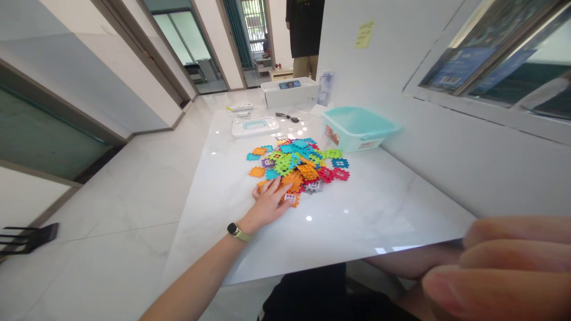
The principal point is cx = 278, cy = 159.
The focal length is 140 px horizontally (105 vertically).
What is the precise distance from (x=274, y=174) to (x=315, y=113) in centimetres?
58.0

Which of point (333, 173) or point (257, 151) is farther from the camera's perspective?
point (257, 151)

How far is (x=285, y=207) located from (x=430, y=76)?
56.3 centimetres

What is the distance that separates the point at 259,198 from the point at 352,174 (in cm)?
30.4

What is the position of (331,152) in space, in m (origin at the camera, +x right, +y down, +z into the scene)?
(0.200, -0.036, 0.517)

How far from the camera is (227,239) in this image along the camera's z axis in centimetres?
28.6

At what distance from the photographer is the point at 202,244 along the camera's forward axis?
33.7 cm

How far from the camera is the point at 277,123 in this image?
71.6cm

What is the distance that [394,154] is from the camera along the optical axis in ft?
1.556

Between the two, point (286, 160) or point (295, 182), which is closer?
point (295, 182)

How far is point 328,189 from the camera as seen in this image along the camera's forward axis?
1.311ft

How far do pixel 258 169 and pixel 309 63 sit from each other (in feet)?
5.873

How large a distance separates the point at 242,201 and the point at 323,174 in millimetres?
260

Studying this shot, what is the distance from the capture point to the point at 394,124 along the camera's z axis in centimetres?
43.8

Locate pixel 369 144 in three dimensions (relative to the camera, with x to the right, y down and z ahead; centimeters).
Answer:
(32.1, -7.0, 48.4)

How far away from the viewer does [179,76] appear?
285.1 centimetres

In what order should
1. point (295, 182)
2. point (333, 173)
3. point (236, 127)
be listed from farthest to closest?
point (236, 127) > point (333, 173) > point (295, 182)

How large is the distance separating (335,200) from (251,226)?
230 millimetres

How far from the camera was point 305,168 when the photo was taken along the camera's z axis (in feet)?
1.285

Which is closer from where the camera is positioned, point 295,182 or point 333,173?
point 295,182

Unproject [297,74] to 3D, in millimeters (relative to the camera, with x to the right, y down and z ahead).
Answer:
(228, -1346, 1643)

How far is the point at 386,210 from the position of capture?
34.2 centimetres

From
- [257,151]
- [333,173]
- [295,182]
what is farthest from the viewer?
[257,151]
